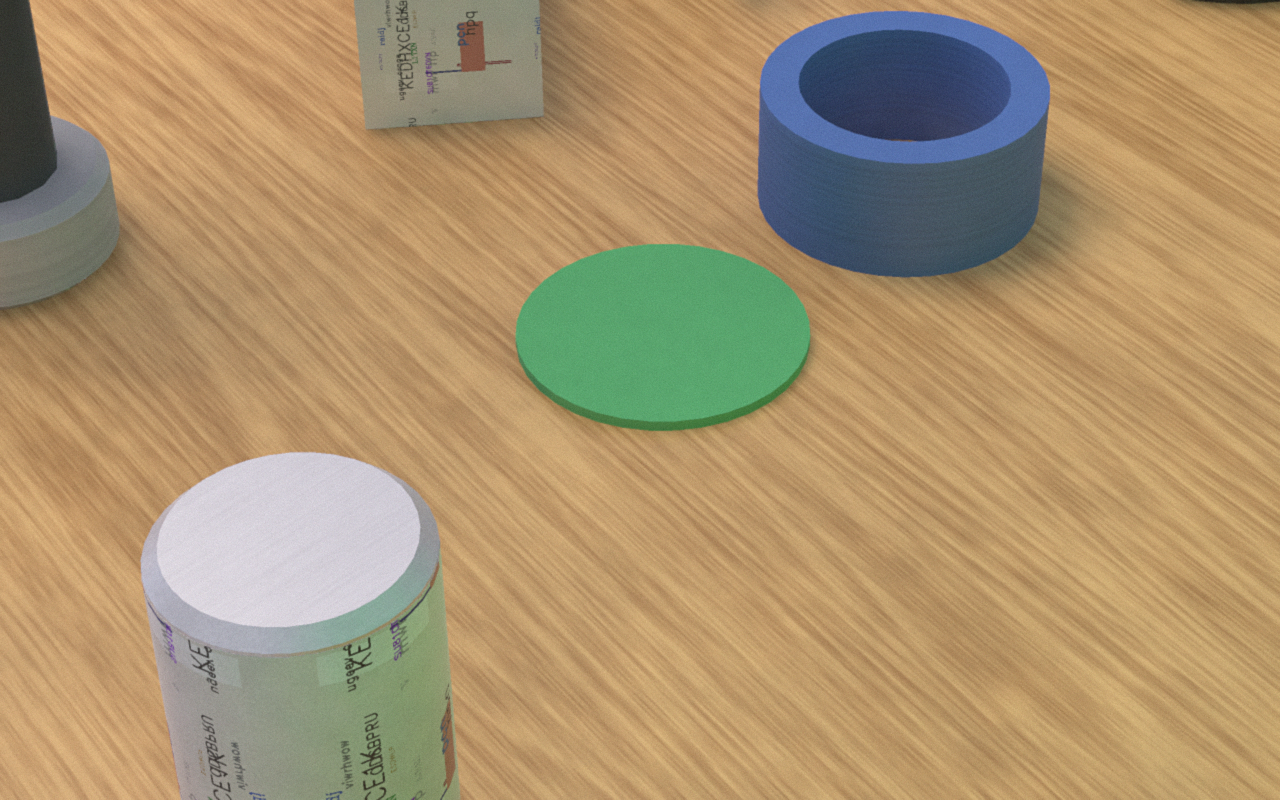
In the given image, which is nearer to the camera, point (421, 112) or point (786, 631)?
point (786, 631)

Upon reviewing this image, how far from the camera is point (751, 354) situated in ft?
2.838

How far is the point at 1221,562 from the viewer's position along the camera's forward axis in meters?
0.788

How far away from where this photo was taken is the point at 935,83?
95.6 centimetres

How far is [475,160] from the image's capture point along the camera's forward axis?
3.173 feet

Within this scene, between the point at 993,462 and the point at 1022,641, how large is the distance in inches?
3.26

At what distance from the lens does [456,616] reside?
0.772 metres

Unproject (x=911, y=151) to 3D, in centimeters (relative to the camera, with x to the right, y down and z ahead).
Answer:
(9.4, -8.6, 88.2)

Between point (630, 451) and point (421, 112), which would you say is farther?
point (421, 112)

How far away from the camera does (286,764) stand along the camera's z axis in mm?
563

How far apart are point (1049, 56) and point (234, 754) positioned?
0.565 m

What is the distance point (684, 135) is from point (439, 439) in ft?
0.655

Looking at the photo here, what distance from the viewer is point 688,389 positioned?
2.791ft

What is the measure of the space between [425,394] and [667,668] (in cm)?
15.3

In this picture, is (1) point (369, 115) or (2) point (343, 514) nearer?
(2) point (343, 514)

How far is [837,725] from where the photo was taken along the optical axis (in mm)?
735

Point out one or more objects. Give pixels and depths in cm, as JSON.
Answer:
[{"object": "coaster", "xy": [662, 337], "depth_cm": 87.3}]

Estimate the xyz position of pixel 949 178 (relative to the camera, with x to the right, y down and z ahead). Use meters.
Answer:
(0.107, -0.076, 0.881)
